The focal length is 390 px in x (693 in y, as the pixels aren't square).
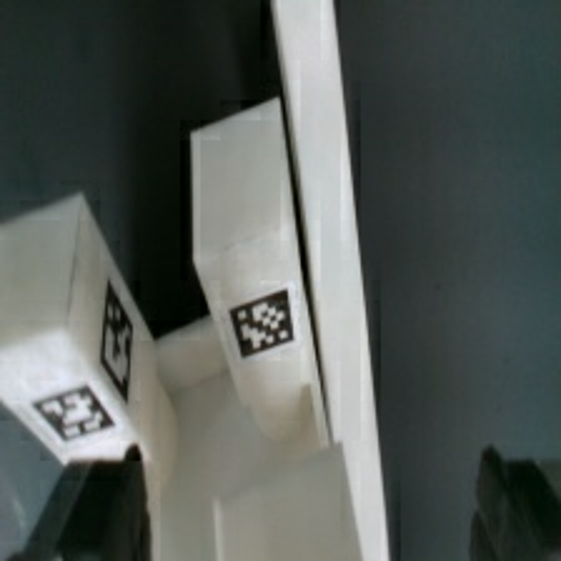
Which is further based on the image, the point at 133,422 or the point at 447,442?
the point at 447,442

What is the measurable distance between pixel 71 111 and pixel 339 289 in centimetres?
12.4

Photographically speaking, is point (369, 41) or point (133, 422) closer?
point (133, 422)

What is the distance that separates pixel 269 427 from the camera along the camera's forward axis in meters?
0.18

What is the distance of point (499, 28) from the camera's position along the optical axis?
0.607ft

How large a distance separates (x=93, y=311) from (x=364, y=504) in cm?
13.1

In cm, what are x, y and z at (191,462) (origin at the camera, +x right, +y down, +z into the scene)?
(-4.3, 4.9, 18.4)

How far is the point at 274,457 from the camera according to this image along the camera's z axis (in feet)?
0.59

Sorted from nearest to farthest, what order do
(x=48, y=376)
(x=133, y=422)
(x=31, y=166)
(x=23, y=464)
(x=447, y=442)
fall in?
(x=48, y=376)
(x=133, y=422)
(x=31, y=166)
(x=23, y=464)
(x=447, y=442)

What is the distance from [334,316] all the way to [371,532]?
2.72 inches

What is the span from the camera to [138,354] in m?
0.16

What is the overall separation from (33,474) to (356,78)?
19.8 cm

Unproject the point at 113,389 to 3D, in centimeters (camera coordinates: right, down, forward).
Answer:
(-5.9, 2.2, 13.7)

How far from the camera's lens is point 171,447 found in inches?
7.18

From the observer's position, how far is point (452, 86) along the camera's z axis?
18.8 cm

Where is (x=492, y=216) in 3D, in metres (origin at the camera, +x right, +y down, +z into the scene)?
(0.106, -0.017, 0.204)

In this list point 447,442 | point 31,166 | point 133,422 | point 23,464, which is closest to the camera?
point 133,422

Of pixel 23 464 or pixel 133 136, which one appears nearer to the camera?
pixel 133 136

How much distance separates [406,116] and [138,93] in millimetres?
123

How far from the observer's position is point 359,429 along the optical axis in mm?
184

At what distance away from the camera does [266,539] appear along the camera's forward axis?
88 millimetres

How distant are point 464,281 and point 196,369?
14.1cm

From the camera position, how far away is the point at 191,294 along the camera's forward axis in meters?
0.20
